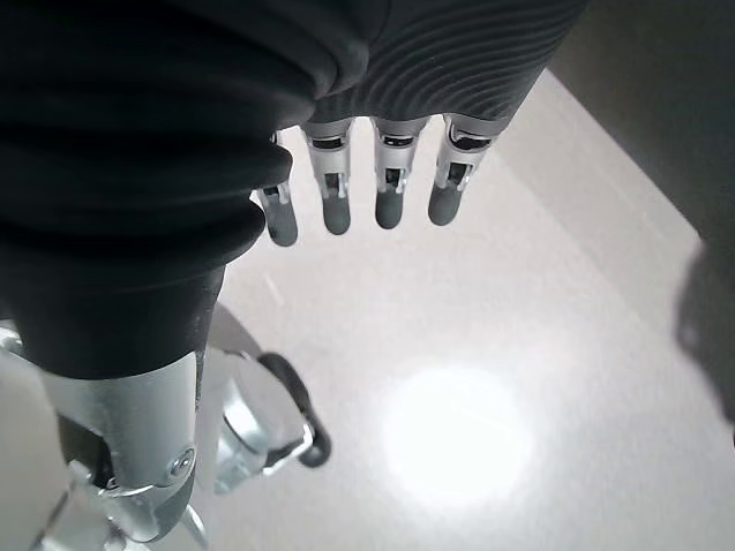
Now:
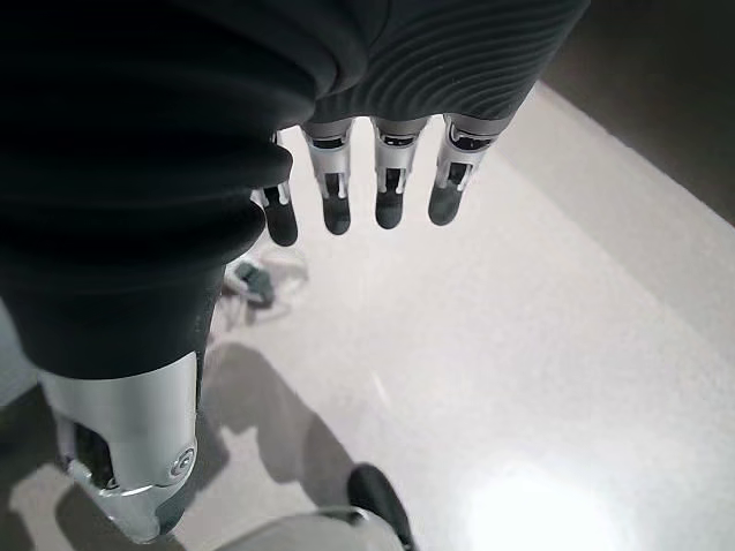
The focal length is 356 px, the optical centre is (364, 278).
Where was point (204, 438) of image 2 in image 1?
hidden
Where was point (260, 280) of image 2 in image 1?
hidden
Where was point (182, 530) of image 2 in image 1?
hidden
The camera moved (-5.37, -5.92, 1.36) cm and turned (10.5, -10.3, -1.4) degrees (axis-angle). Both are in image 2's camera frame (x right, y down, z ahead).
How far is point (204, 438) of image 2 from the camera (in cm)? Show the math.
Match in image 1: hidden, so can't triangulate
Depth ≈ 61.7 cm
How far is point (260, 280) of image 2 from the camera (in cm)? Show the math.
Match in image 1: hidden, so can't triangulate
Depth ≈ 68.9 cm
